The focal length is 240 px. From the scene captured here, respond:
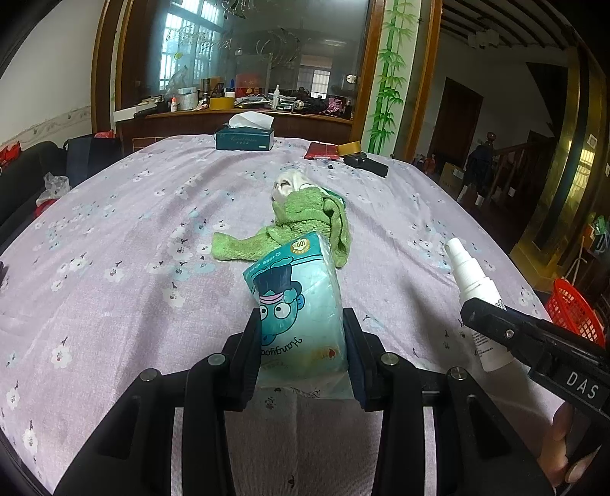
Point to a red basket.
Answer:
[574,309]

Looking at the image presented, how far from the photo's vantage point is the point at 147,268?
17.4 centimetres

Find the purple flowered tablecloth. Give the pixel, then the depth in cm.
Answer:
(114, 237), 21.9 cm

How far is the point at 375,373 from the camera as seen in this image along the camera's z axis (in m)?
0.073

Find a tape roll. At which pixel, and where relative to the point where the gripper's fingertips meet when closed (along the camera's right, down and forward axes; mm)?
[349, 147], offset (126, -326, 459)

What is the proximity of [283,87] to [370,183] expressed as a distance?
75.1cm

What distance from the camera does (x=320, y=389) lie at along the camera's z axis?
3.82 inches

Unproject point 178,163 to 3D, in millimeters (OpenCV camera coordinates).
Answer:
(-277, -201, 439)

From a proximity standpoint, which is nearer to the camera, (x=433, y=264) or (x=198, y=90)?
(x=433, y=264)

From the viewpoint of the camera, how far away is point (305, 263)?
11.8 cm

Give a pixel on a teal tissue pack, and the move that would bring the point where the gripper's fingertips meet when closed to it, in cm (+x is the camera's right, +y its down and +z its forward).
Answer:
[297,305], offset (-0.2, -1.1, -2.3)

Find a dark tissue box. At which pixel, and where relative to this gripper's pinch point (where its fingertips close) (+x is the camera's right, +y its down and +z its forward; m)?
(245, 137), offset (-0.147, -0.328, 0.399)

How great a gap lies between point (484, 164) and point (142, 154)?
3.178 m

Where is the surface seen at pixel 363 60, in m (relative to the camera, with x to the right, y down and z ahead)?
(0.240, -0.768, 0.676)

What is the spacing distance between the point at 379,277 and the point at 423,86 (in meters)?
0.961

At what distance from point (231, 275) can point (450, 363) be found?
0.681 ft

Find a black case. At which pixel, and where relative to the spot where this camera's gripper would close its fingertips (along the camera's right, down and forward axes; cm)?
(368, 165), offset (16.1, -25.3, 40.6)

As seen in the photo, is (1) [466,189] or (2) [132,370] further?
(1) [466,189]

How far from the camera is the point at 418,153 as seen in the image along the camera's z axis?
3881 mm

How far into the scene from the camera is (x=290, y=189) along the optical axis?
11.08 inches

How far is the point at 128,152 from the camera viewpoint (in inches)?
36.06

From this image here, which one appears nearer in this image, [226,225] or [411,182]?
[226,225]

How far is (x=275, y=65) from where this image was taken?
803 millimetres
